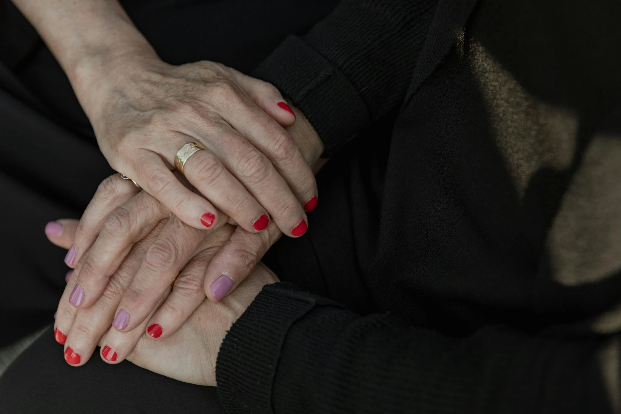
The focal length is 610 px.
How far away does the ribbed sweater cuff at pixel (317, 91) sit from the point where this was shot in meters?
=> approximately 0.408 m
